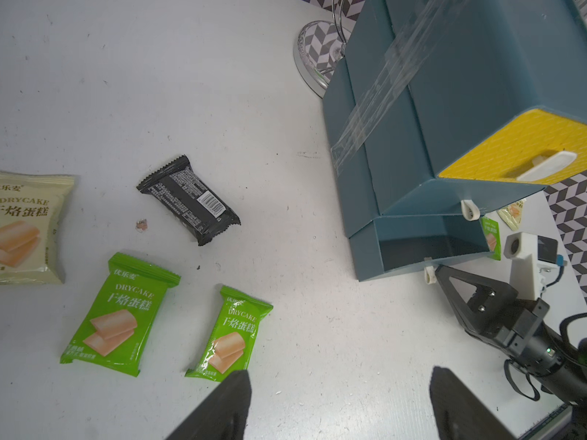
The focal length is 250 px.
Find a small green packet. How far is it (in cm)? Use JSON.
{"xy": [229, 334], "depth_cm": 23.2}
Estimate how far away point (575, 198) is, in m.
0.598
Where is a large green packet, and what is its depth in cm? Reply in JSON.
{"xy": [119, 315], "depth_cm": 20.3}
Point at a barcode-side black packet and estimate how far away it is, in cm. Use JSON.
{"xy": [188, 200], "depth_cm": 25.1}
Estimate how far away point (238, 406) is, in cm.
8.0
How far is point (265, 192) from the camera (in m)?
0.306
